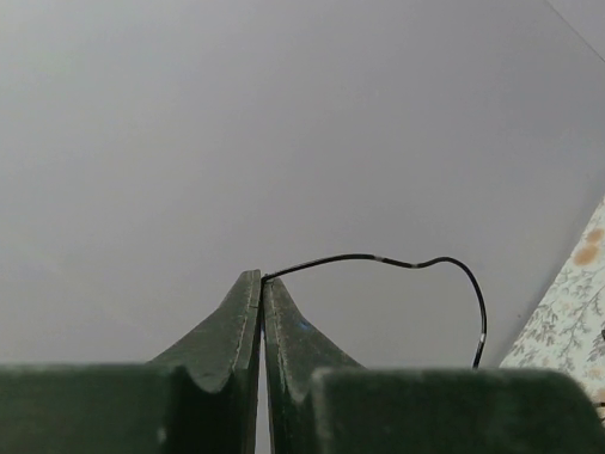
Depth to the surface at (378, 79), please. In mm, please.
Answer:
721
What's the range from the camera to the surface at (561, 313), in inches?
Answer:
29
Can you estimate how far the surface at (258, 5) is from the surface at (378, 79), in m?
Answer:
0.21
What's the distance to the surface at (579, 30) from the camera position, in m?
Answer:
0.83
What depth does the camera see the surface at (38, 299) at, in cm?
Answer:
57
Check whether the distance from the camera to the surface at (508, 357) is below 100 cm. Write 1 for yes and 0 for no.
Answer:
1
